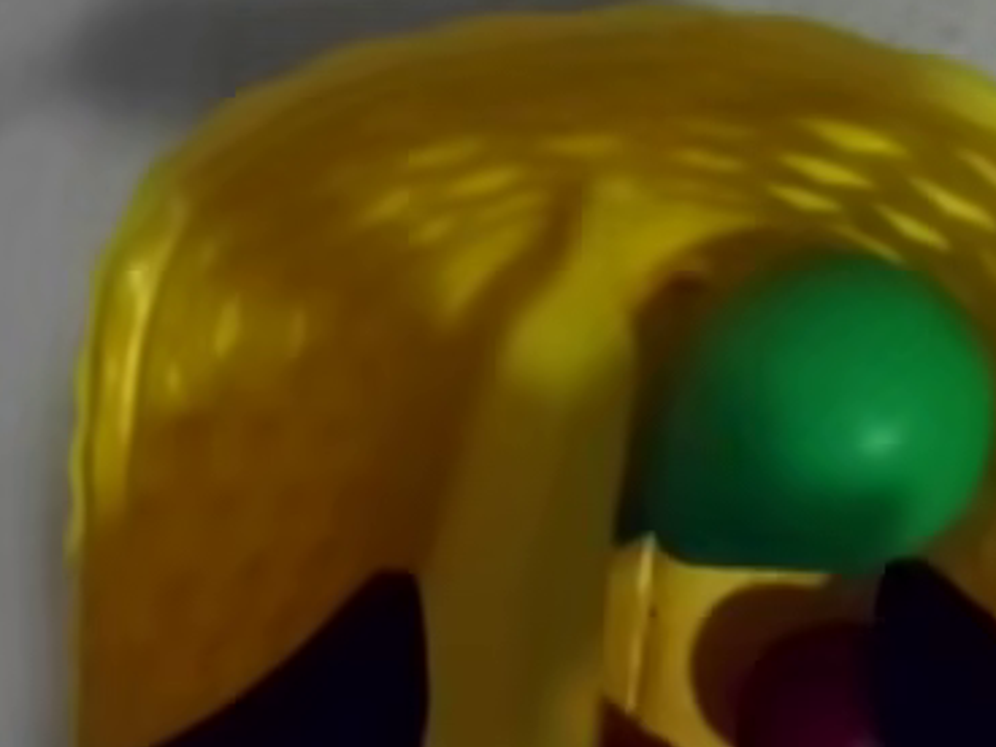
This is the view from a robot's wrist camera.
Can you tell how far the yellow basket is from the camera? (in metres) Round it. Digits only.
0.20
the green pear how wide
(in metres) Round it. Digits only.
0.07
